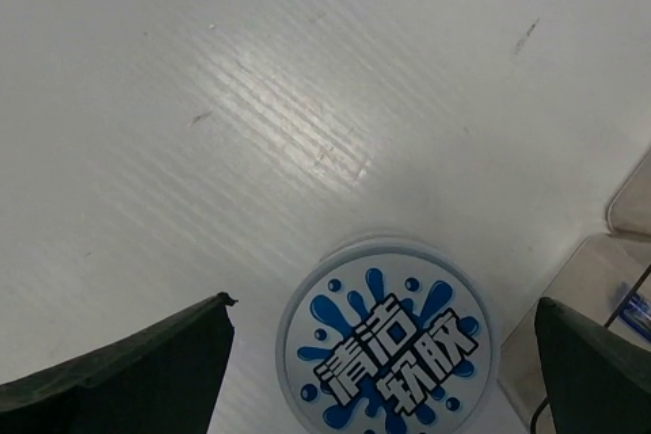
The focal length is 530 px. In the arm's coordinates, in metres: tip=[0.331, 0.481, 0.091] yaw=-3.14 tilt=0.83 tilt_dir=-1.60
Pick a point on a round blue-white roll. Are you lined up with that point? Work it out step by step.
Round blue-white roll: pixel (384, 347)
Where the gripper would land if lowered vertically: (381, 311)
Gap right in the picture ≈ 0.001 m
Gap up in the picture ≈ -0.010 m
Picture right, in the arm's axes = (cos(yaw), sin(yaw)) = (cos(-3.14), sin(-3.14)) = (-1.000, -0.002)
Picture up, in the arm's axes = (-sin(yaw), cos(yaw)) = (0.002, -1.000)
Move = gap right * picture right + gap up * picture up = 0.001 * (-1.000, -0.002) + (-0.010) * (0.002, -1.000) = (-0.001, 0.010) m
Target = tip + move = (0.331, 0.481) + (-0.001, 0.010) = (0.330, 0.491) m
Distance to move = sqrt((-0.001)^2 + 0.010^2) = 0.010 m
Lined up (within 0.02 m)? 0.010 < 0.02, so yes
